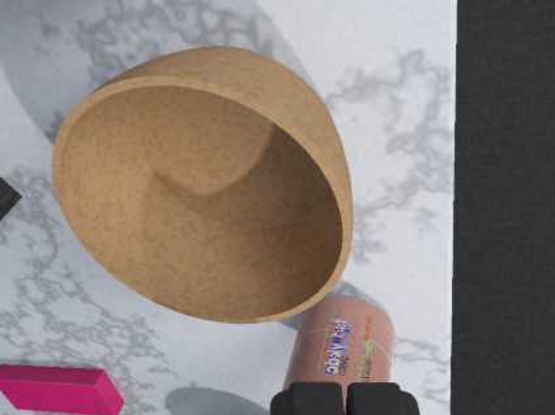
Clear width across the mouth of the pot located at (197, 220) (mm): 116
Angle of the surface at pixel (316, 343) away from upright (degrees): 0
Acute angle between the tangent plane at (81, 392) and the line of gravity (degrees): 89
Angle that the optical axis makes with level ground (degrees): 49
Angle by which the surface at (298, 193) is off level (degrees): 0
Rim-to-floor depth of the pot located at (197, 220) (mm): 51
